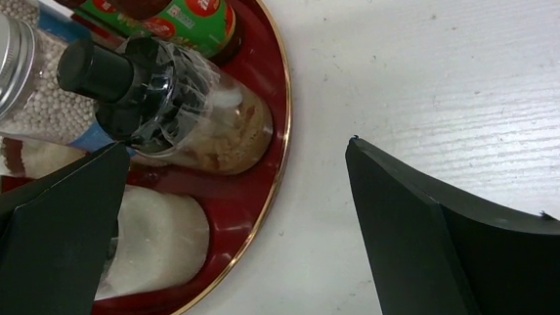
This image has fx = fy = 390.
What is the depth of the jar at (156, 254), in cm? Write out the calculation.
Physical span ≈ 5.9 cm
Endpoints: (147, 290), (173, 195)
Apparent span = √((173 − 147)² + (290 − 195)²) = 98 px
Depth = focal length × physical span / apparent span = 390 × 5.9 / 98 = 23.5 cm
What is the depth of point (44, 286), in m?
0.088
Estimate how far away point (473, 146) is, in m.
0.213
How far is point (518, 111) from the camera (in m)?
0.208
